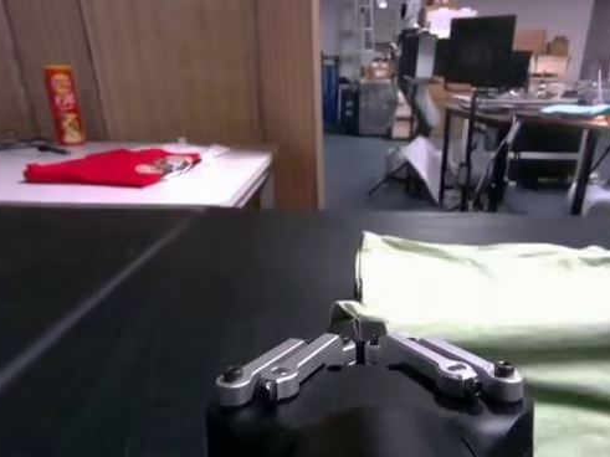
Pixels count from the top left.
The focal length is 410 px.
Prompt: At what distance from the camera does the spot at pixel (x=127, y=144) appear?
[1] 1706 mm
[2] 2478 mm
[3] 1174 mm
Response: 3

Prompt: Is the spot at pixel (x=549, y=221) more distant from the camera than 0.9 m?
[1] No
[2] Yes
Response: 1

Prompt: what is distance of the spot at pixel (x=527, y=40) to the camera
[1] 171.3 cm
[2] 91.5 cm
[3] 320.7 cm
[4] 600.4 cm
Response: 4

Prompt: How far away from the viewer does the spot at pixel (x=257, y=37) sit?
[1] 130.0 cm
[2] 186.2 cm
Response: 1

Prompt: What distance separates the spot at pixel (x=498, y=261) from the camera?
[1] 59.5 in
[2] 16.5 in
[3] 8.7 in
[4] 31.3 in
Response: 2

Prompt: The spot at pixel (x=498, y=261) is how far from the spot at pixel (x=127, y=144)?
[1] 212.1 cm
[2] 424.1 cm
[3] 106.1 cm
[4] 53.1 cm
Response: 3

